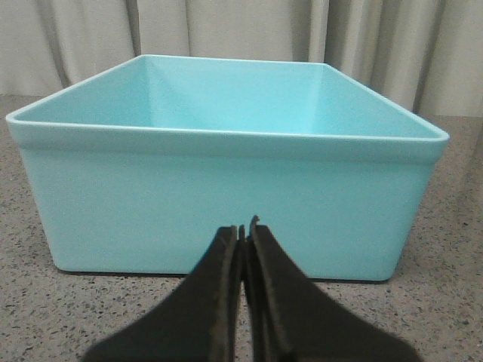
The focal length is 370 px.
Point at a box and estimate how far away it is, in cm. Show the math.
Position in the image: (160, 151)
Edges: (23, 160), (431, 173)
Size in pixels = sqrt((431 - 23)**2 + (173 - 160)**2) = 408 px
True size ~ 22.0 cm
Depth = focal length * true size / size in pixels = 370 * 22.0 / 408 = 20.0 cm
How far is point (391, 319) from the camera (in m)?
0.214
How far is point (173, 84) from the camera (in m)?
0.483
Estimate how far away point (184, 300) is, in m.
0.074
